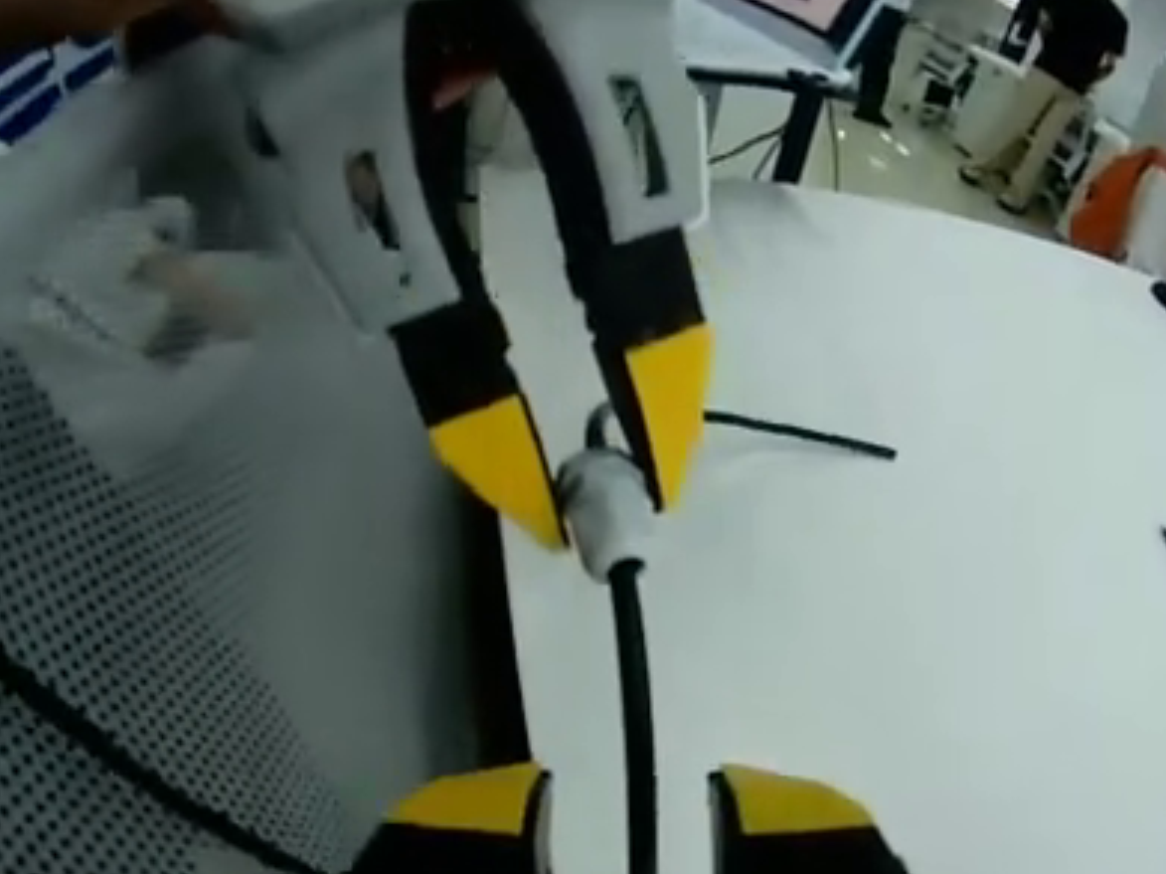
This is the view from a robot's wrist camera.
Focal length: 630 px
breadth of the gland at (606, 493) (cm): 2
